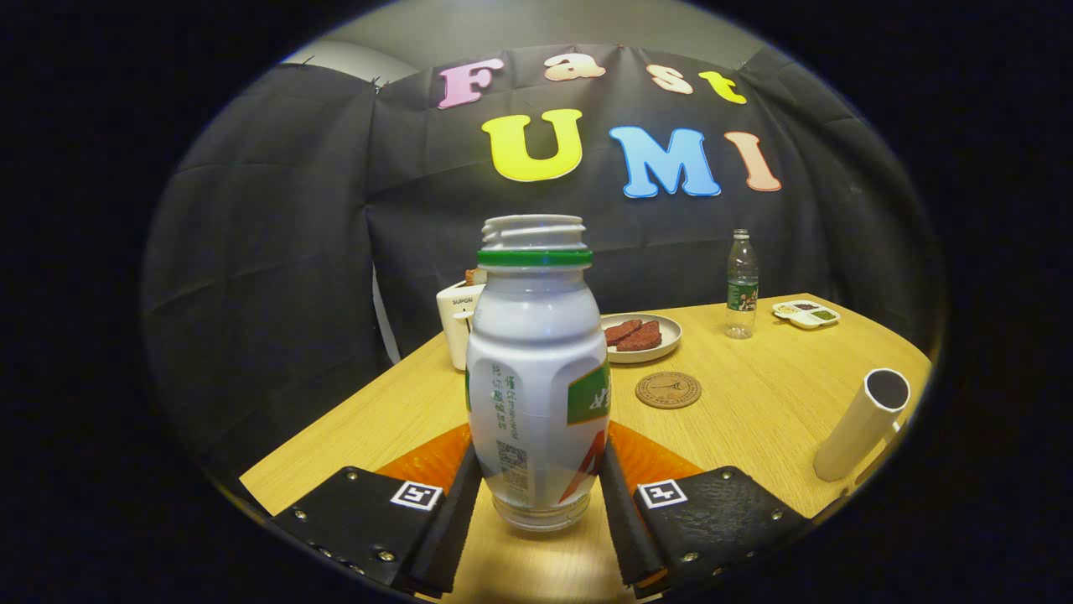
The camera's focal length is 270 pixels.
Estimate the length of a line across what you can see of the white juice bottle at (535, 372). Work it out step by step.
True size ≈ 4.9 cm
Endpoints: (466, 379), (610, 366)
Apparent size = √((610 − 466)² + (379 − 366)²) = 145 px
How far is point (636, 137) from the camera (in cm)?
65.4
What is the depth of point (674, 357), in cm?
39.4
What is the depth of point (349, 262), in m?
0.65
